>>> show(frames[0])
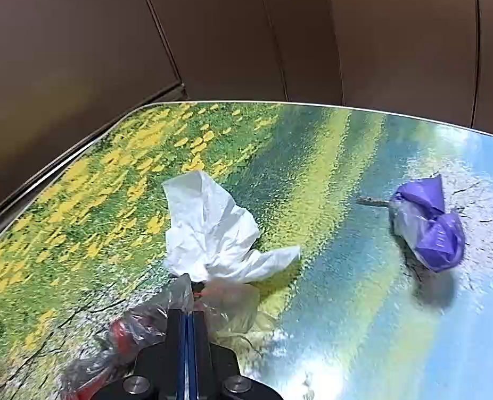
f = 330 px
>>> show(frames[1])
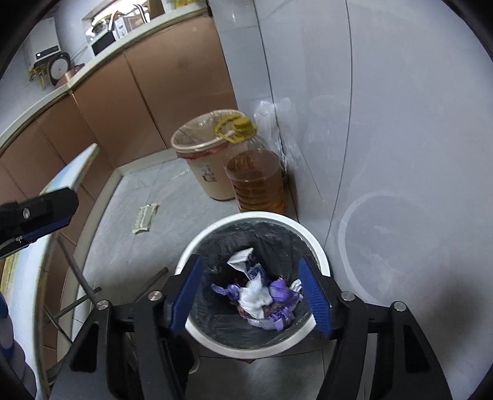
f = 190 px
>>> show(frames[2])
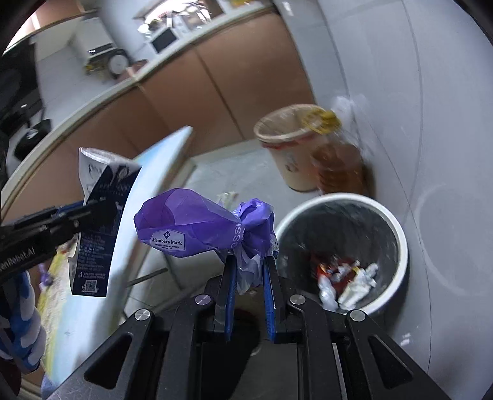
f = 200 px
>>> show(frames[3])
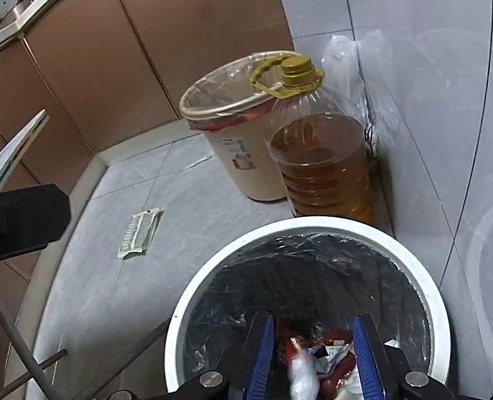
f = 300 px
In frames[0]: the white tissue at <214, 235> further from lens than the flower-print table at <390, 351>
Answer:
yep
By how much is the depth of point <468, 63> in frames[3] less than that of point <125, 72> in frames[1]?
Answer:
46.9 cm
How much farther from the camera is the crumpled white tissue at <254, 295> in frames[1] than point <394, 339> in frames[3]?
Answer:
7.7 cm
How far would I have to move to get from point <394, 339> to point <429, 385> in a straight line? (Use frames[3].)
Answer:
26.9 cm
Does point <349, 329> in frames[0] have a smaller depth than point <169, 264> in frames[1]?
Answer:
yep
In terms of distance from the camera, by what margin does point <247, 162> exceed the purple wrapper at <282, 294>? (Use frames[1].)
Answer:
15.9 cm
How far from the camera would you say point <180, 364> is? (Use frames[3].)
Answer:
24.7 cm
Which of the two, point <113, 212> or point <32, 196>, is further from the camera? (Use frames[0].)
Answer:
point <32, 196>
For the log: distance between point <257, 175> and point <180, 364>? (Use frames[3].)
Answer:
45.2 cm
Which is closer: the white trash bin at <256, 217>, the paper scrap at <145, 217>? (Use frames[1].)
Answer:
the white trash bin
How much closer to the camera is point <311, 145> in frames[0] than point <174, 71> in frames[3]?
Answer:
63.5 cm
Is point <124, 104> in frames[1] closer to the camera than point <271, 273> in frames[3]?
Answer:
nope
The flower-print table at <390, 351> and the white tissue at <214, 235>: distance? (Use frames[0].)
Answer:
11.1 cm
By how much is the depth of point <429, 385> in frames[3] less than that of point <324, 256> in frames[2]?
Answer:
37.9 cm
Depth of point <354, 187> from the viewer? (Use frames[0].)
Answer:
23.0 cm
